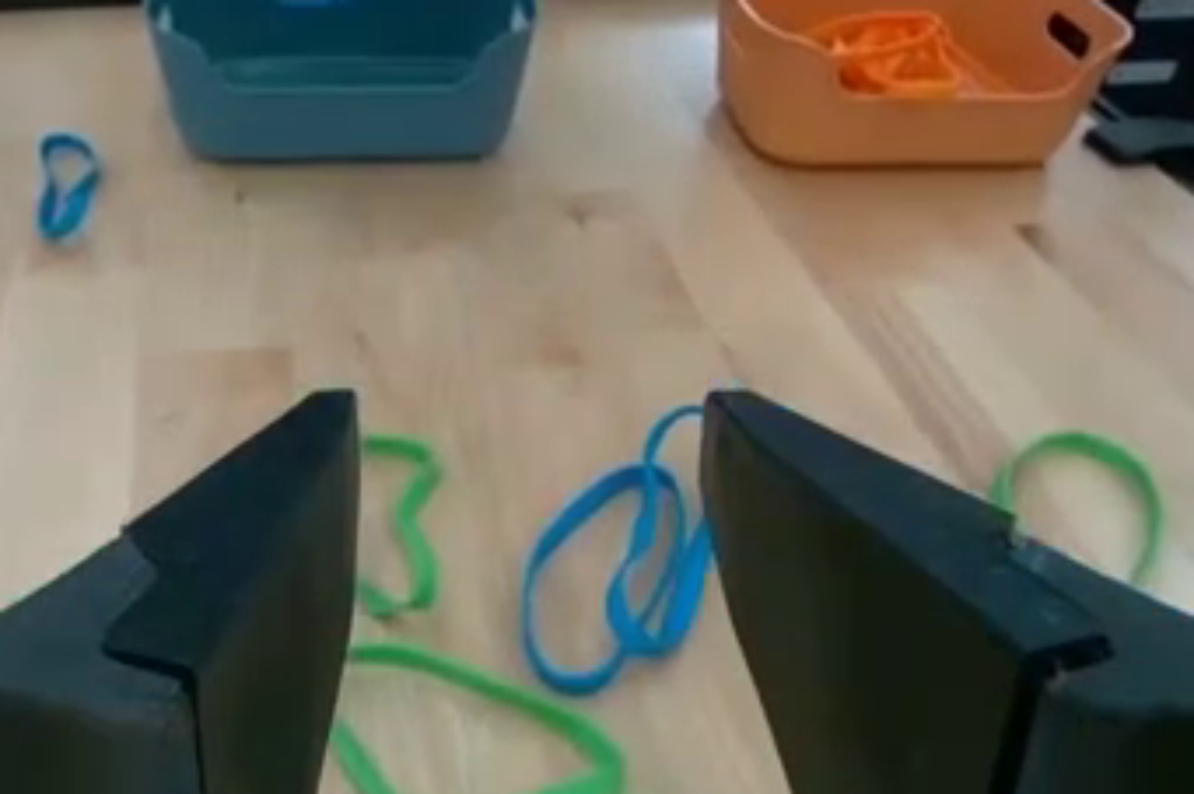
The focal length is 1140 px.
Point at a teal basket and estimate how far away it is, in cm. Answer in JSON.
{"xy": [278, 99], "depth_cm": 43.6}
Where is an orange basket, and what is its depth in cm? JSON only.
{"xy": [1034, 36], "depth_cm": 50.2}
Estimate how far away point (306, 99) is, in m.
0.437
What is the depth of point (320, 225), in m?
0.425
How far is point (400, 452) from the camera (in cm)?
33.0
